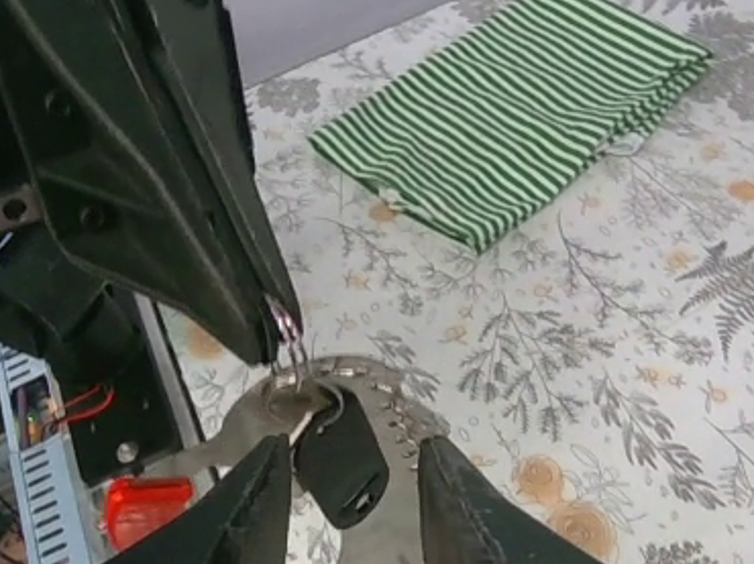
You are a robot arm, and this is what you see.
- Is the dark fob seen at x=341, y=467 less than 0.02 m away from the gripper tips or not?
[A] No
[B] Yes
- A
